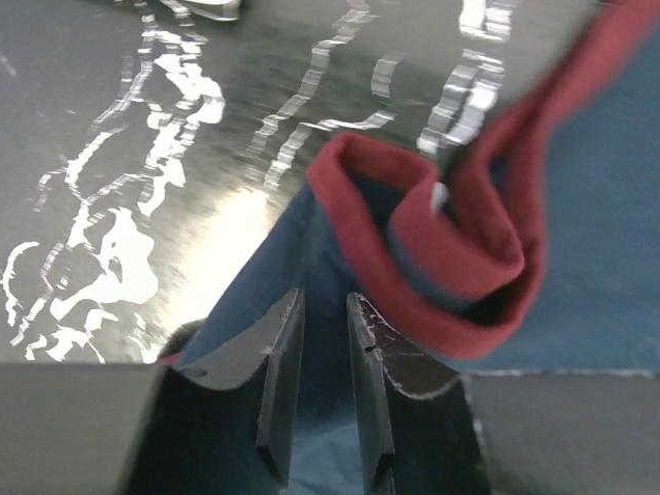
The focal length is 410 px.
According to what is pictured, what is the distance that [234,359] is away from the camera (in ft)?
0.273

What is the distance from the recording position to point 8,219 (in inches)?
6.69

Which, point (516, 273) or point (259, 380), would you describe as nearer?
point (259, 380)

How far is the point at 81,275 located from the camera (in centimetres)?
17.3

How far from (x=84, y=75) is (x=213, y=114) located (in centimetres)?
5.4

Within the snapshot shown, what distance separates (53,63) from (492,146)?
0.174 m

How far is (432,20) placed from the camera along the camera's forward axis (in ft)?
0.506

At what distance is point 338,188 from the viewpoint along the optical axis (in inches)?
5.65

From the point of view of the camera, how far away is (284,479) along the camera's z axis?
0.350 feet

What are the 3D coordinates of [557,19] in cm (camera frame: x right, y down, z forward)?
(8.7, -8.7, 15.3)

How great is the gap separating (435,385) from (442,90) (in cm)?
12.6

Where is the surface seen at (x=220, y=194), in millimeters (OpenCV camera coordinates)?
(-45, -22, 166)

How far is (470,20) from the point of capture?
0.505ft

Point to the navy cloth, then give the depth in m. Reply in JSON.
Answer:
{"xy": [309, 249], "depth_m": 0.151}

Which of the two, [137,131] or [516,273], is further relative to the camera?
[137,131]

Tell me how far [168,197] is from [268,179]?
4.2 cm

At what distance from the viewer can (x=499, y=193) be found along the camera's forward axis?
0.500 feet

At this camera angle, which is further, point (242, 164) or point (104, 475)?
point (242, 164)
